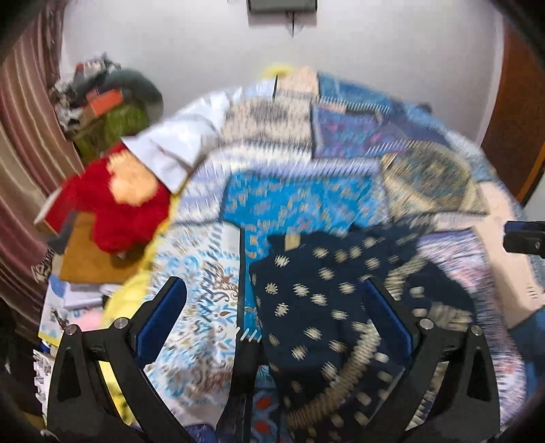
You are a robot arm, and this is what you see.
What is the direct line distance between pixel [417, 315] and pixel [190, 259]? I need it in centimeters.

24.2

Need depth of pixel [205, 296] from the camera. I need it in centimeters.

19.7

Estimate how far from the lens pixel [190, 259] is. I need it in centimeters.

22.5

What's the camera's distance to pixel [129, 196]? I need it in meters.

0.322

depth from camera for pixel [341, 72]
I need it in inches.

44.0

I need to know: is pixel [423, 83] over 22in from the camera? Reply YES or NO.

YES

